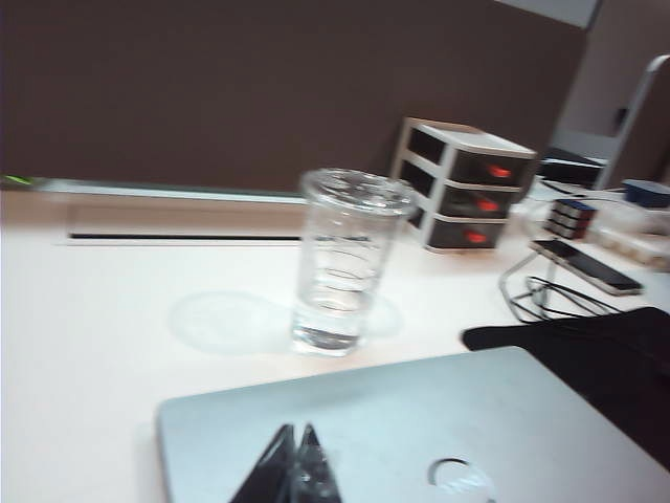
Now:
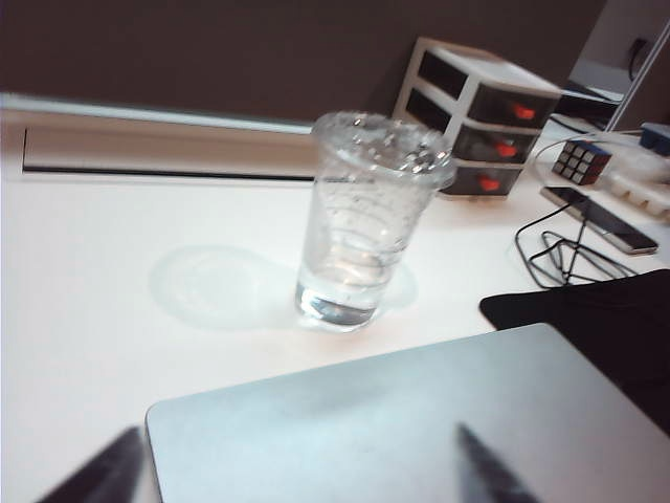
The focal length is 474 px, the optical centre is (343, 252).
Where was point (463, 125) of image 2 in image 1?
[445, 185]
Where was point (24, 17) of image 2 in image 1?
[75, 117]
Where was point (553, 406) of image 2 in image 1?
[518, 411]
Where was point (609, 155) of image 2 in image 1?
[594, 210]
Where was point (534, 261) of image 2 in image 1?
[517, 301]
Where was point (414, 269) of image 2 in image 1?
[401, 308]
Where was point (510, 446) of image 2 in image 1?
[473, 440]
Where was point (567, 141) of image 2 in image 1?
[556, 201]
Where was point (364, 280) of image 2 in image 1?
[346, 307]
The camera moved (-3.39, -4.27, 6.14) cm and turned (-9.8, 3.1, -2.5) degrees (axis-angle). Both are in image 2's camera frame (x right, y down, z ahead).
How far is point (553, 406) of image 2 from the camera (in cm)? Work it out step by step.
Same point in image 1: (518, 411)
Lens distortion: small
With the camera's turn undone = (518, 411) rotated by (9.8, -3.1, 2.5) degrees = (478, 329)
Disparity in y = 329 - 406 = -77 px
Pixels from centre = 329 - 252 = 77 px
Depth = (focal length * move down - pixels from centre * move ahead) / disparity = (474 * (-4.27) - 77 * 6.14) / (-77) = (-2023.98 - 472.78) / (-77) = -2496.76 / (-77) = 32.4 cm
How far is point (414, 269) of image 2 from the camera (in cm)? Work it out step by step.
Same point in image 1: (401, 308)
Lens distortion: small
With the camera's turn undone = (401, 308) rotated by (9.8, -3.1, 2.5) degrees = (374, 228)
Disparity in y = 228 - 269 = -41 px
Pixels from centre = 228 - 252 = -24 px
Depth = (focal length * move down - pixels from centre * move ahead) / disparity = (474 * (-4.27) - (-24) * 6.14) / (-41) = (-2023.98 - (-147.36)) / (-41) = -1876.62 / (-41) = 45.8 cm
